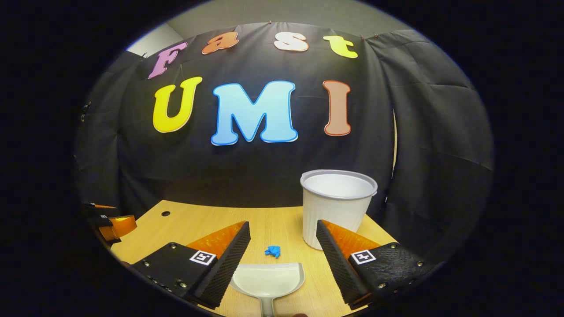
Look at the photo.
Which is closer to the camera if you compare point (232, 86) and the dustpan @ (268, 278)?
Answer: dustpan @ (268, 278)
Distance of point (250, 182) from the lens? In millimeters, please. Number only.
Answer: 506
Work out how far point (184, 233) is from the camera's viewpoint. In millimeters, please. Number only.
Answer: 349
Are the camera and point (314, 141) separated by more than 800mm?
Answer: no
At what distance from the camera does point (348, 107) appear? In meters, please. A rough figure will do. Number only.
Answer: 0.44
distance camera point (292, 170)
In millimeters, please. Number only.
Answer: 496
